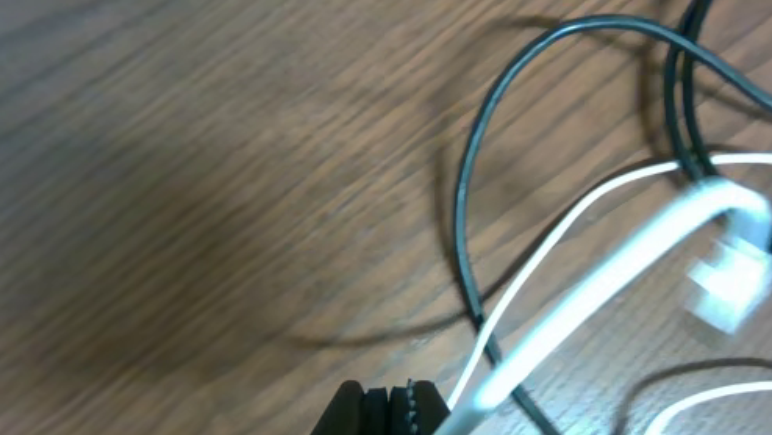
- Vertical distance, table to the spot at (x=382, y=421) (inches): 3.8
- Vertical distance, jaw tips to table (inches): 3.3
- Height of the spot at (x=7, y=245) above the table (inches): 0.0
